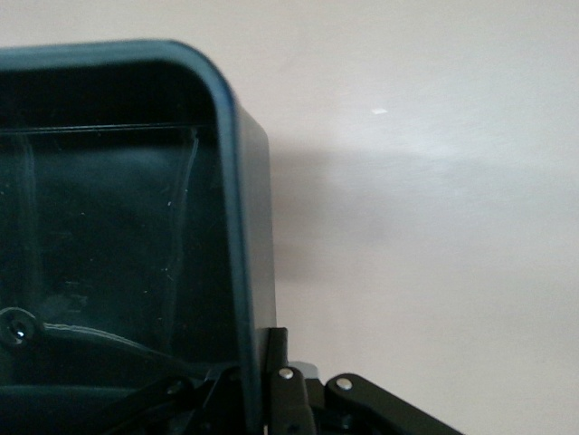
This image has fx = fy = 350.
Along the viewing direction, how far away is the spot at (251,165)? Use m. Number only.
0.095
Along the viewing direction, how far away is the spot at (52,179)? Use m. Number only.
0.188
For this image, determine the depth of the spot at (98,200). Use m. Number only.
0.189
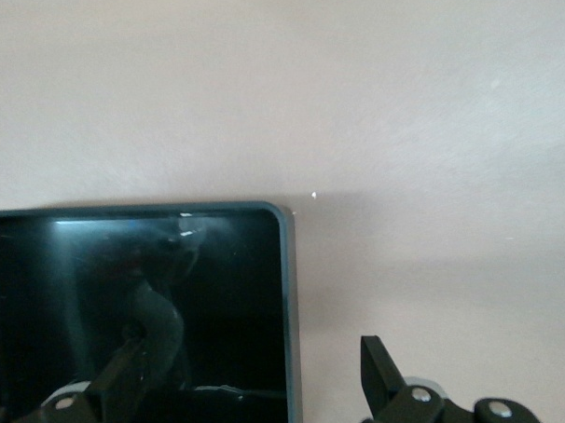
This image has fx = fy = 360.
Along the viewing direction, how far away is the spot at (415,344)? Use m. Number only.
0.284
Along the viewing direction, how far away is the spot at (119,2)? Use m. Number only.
0.300
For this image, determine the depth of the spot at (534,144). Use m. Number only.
0.258
